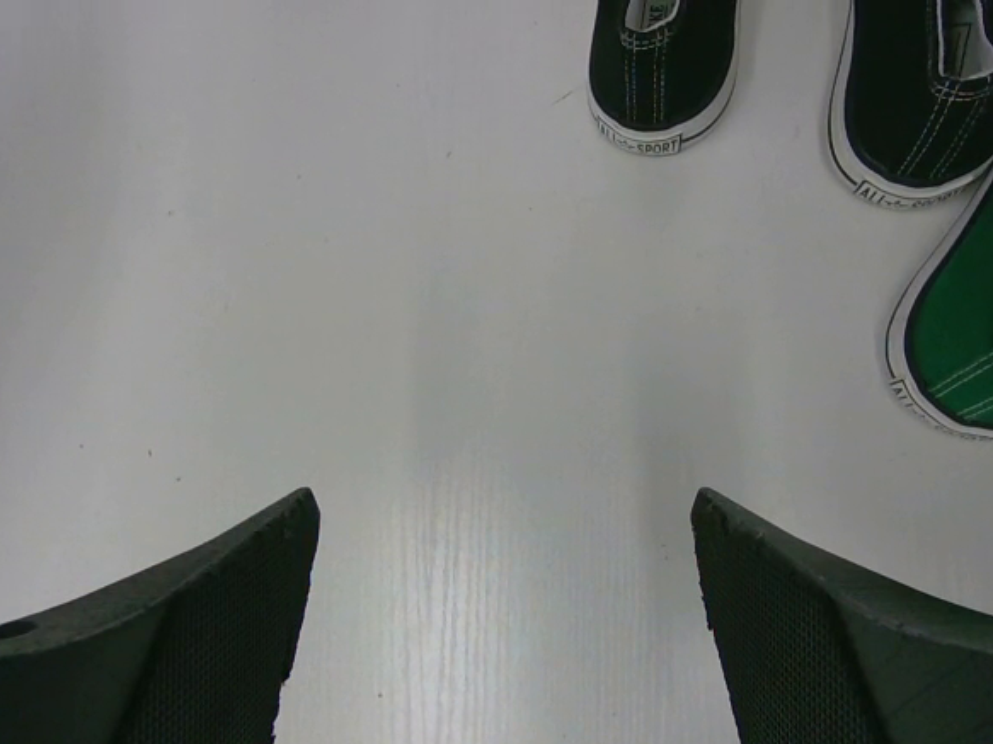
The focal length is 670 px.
Taking horizontal pixel position as a number rising toward the right, does the green shoe at column 973, row 356 score lower than the black canvas sneaker at column 661, row 63? no
If a cloth were dragged sideways across the view toward the left, which would be the final one it met, the black canvas sneaker at column 661, row 63 or the green shoe at column 973, row 356? the black canvas sneaker
